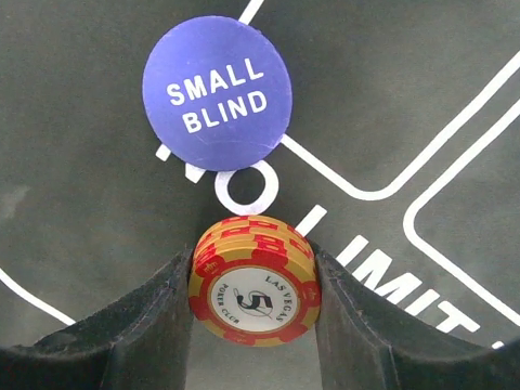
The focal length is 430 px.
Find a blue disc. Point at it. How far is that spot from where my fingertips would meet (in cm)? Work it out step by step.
Where the fingertips would meet: at (255, 260), depth: about 14.9 cm
Blue disc: at (217, 90), depth: about 13.2 cm
Ahead = object depth - fingertip depth = 13.2 - 14.9 = -1.7 cm
Right of the fingertips: about -1.2 cm
Down from the fingertips: about -5.5 cm
Straight-line distance = sqrt(ahead^2 + right^2 + down^2) = sqrt((-1.7)^2 + (-1.2)^2 + (-5.5)^2) = 5.9 cm
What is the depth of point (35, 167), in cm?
15.7
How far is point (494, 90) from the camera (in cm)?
12.1
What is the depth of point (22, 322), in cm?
19.2
